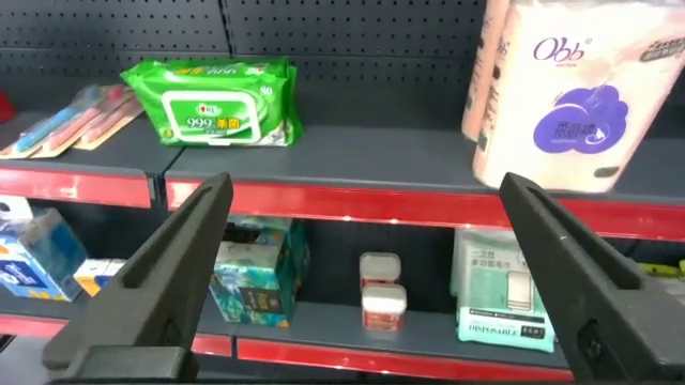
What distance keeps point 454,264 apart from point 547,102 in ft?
1.53

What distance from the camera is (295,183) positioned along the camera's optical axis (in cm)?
41.7

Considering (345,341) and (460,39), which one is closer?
(460,39)

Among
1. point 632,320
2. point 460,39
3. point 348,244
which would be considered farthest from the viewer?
point 348,244

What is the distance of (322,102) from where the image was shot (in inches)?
22.82

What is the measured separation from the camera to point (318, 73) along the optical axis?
626mm

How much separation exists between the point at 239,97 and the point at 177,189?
0.446 ft

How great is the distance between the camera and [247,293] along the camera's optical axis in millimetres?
623

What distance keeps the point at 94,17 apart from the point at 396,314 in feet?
2.47

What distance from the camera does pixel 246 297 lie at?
0.63 m

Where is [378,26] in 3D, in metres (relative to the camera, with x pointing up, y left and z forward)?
(0.283, -0.056, 0.577)

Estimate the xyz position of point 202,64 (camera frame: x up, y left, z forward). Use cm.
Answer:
(17.1, 18.1, 44.8)

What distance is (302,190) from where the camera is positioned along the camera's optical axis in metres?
0.41

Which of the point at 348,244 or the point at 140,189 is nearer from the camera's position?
the point at 140,189

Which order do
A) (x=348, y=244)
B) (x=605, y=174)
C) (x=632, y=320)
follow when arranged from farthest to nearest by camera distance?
(x=348, y=244) → (x=605, y=174) → (x=632, y=320)

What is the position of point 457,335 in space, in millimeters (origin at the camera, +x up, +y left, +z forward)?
(-266, -220, 682)

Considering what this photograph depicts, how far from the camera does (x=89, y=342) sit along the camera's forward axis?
0.07 metres

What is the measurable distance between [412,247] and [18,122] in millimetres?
762

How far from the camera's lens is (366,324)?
68.7cm

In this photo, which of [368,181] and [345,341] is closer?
[368,181]

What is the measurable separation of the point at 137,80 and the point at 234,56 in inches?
9.54

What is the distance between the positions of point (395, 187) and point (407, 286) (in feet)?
1.42

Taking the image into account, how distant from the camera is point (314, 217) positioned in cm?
42.5
